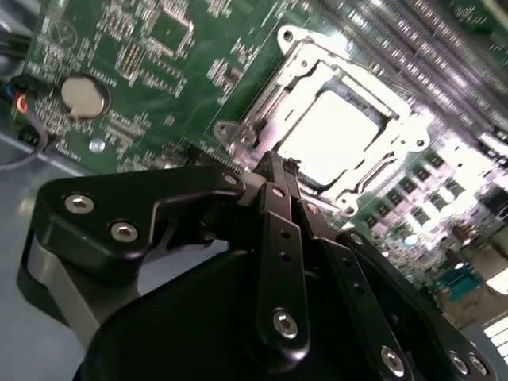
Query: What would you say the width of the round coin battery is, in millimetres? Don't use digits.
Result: twenty-one millimetres
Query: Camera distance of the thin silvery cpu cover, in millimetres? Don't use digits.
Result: one hundred fifty-six millimetres
